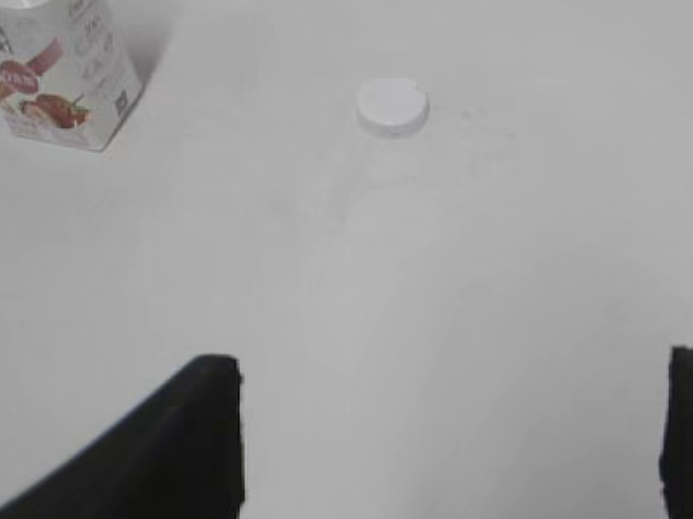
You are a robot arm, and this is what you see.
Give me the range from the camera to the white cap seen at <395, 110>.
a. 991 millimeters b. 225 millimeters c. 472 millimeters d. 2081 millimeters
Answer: c.
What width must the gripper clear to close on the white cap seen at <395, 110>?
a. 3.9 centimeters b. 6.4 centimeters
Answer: a.
